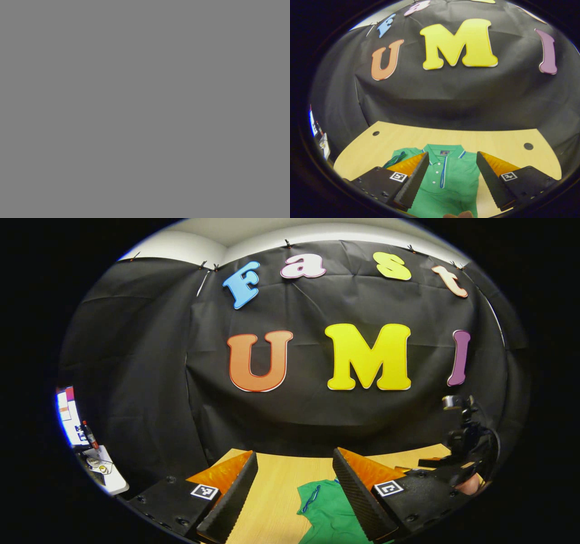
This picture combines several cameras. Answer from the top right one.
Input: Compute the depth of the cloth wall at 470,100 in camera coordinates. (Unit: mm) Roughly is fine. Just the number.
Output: 422
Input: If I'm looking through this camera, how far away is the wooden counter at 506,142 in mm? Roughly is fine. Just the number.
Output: 318
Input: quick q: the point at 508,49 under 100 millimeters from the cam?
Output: no
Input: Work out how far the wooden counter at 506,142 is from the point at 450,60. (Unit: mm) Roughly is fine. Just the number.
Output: 488
